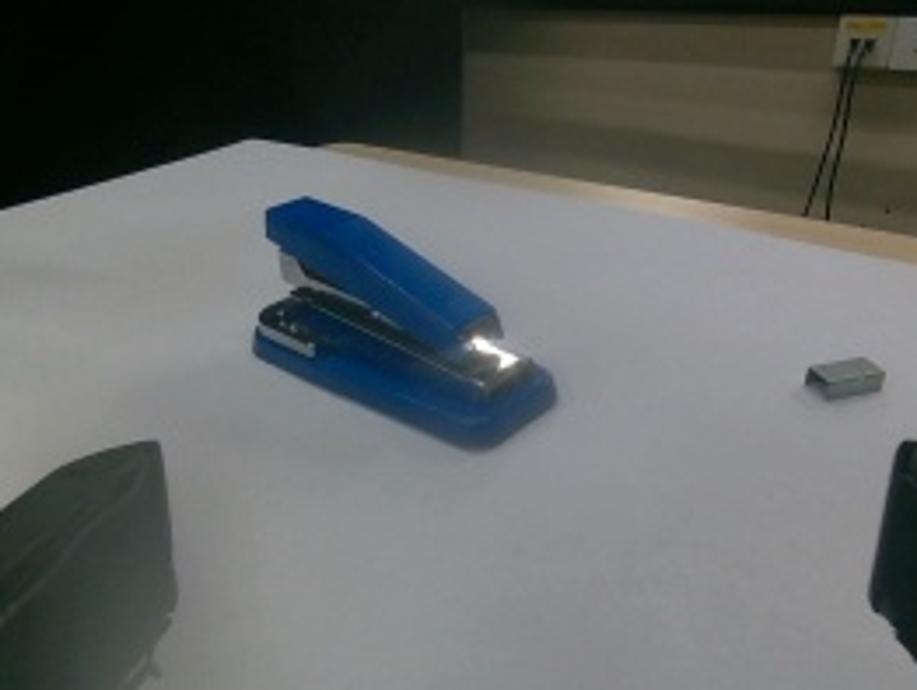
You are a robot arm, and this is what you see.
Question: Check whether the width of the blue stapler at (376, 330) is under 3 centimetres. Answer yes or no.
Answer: no

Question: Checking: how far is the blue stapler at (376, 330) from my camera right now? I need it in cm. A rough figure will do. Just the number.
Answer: 29

